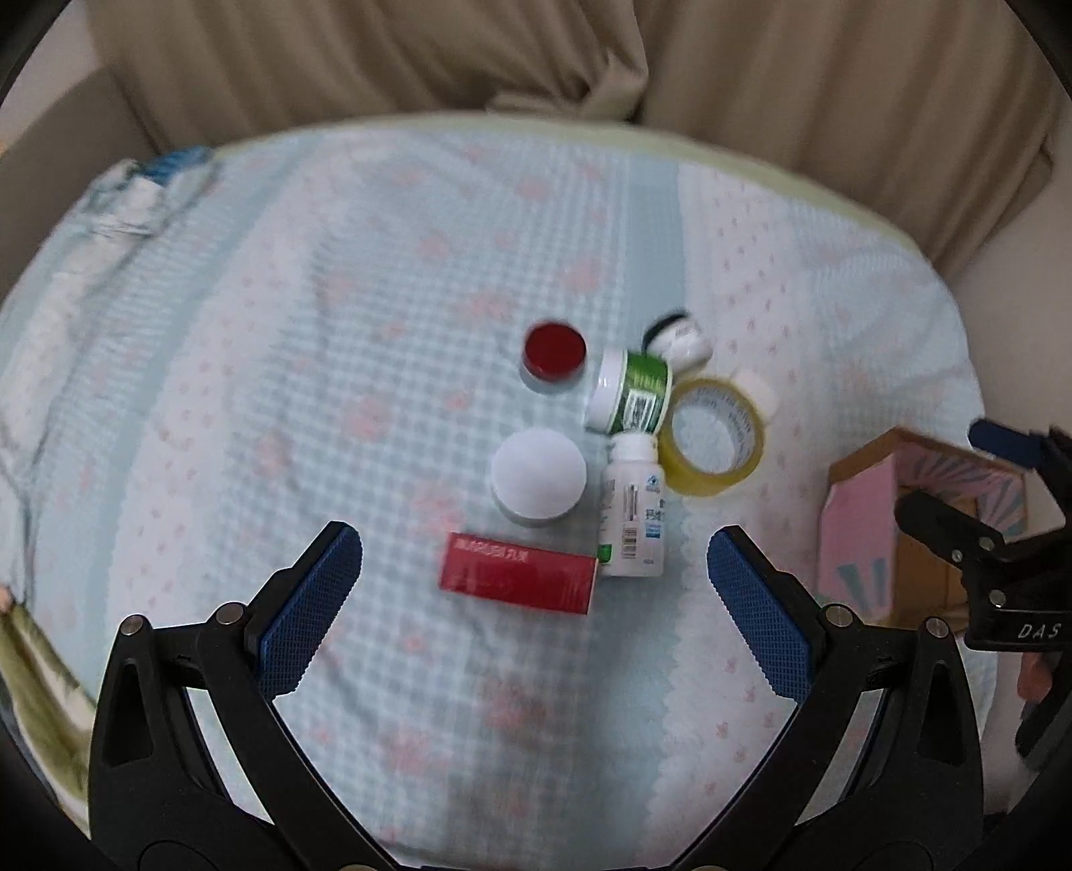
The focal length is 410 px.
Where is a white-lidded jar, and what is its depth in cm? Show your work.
Pixel: (537, 476)
Edge pixels: (493, 498), (581, 454)
Apparent size = √((581 − 493)² + (498 − 454)²) = 98 px
True size ≈ 7.0 cm
Depth = focal length × true size / apparent size = 410 × 7.0 / 98 = 29.3 cm
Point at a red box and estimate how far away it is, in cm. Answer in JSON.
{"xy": [517, 581], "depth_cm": 24.5}
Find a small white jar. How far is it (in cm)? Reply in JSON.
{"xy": [678, 337], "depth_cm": 33.6}
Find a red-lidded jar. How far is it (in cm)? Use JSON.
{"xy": [554, 349], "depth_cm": 32.2}
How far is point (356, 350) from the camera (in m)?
0.341
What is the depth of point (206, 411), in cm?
30.3
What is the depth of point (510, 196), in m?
0.441
